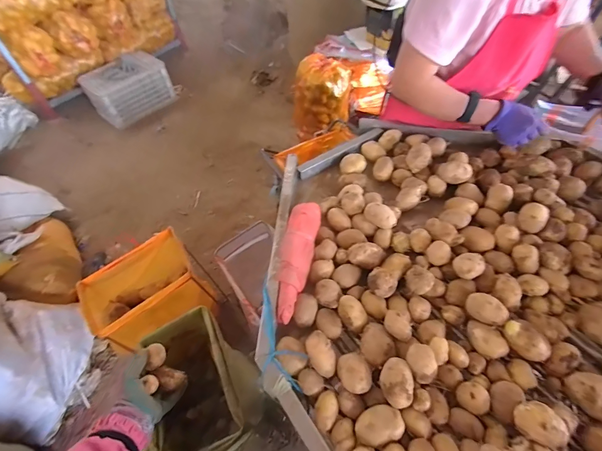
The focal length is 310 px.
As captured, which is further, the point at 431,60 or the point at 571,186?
the point at 571,186

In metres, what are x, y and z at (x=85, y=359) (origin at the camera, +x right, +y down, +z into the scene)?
(-0.909, 0.565, 1.315)

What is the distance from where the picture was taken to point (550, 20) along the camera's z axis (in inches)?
26.74

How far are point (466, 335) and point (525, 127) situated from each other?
498mm

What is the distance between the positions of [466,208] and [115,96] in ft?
8.005

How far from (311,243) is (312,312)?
0.161 metres

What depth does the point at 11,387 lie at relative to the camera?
3.400ft

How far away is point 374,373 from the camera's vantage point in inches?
22.15

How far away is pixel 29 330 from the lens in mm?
1132

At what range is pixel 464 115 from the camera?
75.9 cm

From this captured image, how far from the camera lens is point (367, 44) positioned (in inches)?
72.99

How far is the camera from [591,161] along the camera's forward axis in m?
0.828

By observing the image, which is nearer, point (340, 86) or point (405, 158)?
point (405, 158)

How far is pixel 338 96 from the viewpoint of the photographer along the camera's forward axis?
152.7 cm

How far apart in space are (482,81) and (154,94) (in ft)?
7.903

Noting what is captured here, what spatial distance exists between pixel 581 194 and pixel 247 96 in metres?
2.346

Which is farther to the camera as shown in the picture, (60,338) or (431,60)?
(60,338)

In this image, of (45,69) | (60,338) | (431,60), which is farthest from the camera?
(45,69)

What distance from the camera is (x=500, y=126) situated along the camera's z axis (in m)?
0.750

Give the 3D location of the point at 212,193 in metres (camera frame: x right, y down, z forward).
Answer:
(-0.542, -0.197, 1.901)

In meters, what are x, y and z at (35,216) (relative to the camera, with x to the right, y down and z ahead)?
(-1.469, -0.047, 1.725)

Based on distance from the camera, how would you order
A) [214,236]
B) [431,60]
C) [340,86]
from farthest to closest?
[214,236], [340,86], [431,60]

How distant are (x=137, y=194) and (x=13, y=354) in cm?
107.2
